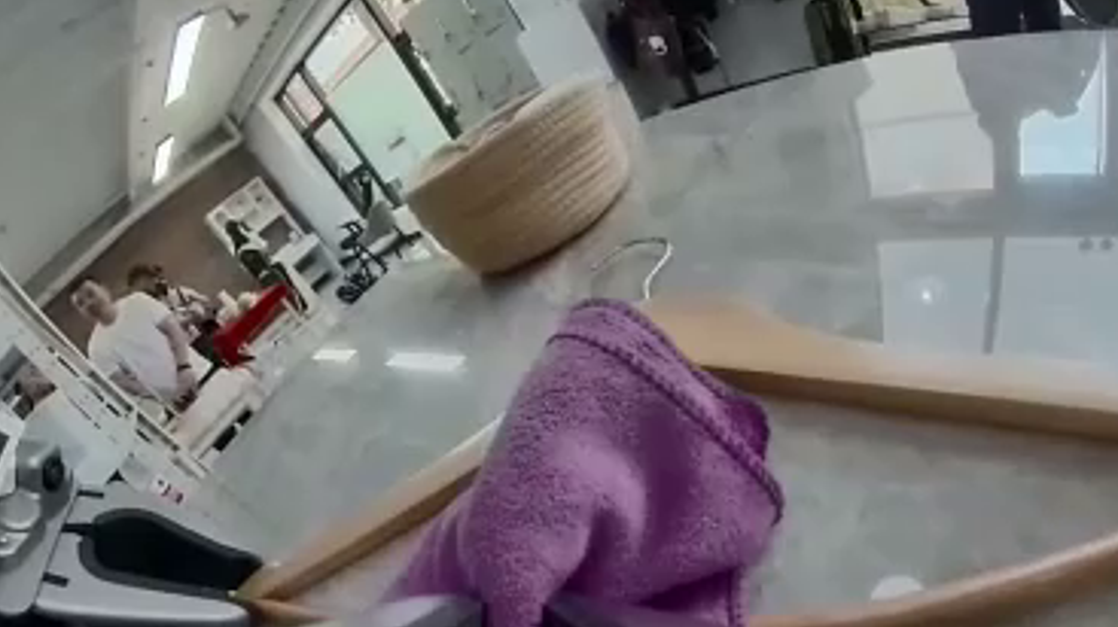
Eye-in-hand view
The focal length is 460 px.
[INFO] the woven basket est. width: 10 centimeters
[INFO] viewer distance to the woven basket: 30 centimeters
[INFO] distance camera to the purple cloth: 10 centimeters
